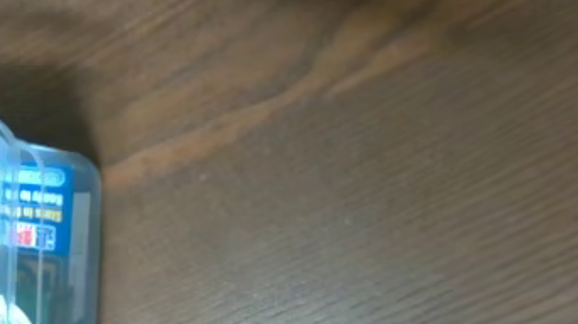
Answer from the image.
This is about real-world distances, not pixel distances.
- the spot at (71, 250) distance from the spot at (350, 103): 6.4 inches
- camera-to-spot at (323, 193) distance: 11.2 inches
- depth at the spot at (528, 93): 10.8 inches
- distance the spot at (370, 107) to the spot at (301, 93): 1.4 inches
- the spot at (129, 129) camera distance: 11.8 inches
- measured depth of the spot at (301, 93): 11.4 inches
